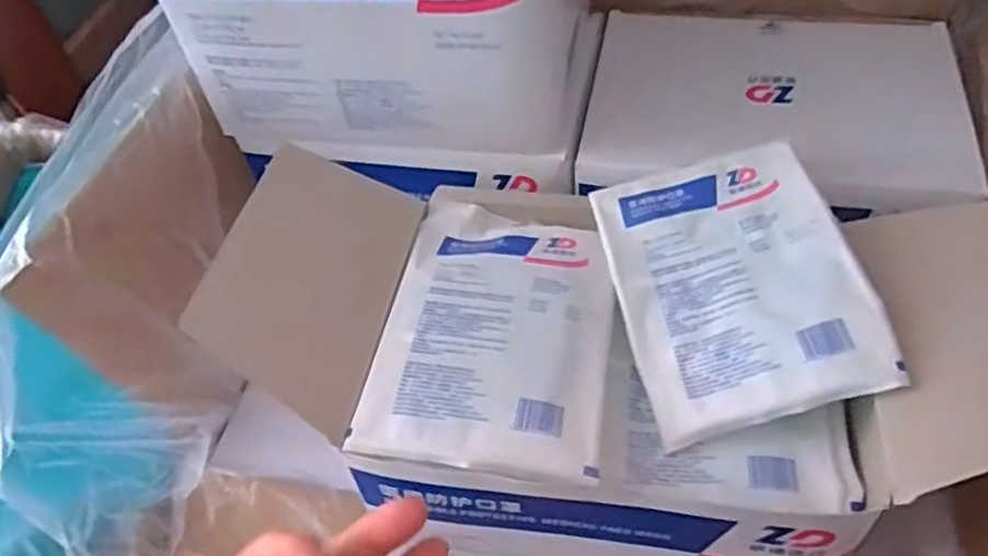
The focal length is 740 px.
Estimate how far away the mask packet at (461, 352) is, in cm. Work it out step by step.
Endpoints: (478, 191), (478, 469)
Physical span: about 15.9 cm
Span in pixels = 469 - 191 = 278 px
Distance = focal length * physical span / span in pixels = 740 * 15.9 / 278 = 42.3 cm
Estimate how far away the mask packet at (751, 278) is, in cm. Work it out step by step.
Endpoints: (714, 158), (787, 415)
Physical span: about 15.3 cm
Span in pixels = sqrt((787 - 714)^2 + (415 - 158)^2) = 267 px
Distance = focal length * physical span / span in pixels = 740 * 15.3 / 267 = 42.4 cm
